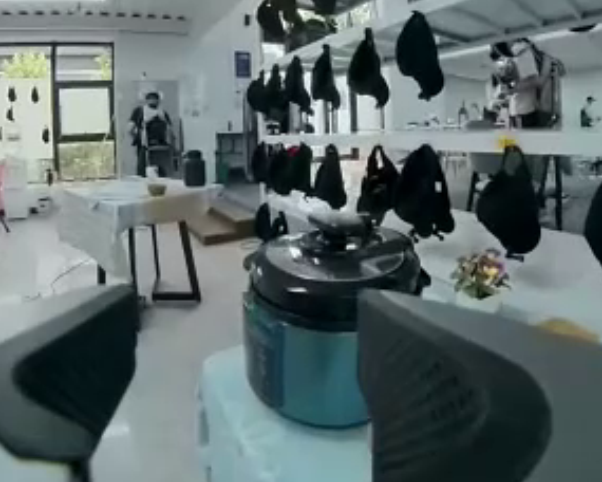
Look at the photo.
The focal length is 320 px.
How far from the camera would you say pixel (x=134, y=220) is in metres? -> 1.37 meters
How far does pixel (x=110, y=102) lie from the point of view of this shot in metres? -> 3.84 meters
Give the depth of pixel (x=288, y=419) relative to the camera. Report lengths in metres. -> 0.47 meters
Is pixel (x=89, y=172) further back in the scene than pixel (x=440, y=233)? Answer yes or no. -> Yes
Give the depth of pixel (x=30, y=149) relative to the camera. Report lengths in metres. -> 3.47 meters
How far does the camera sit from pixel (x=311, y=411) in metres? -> 0.44 meters
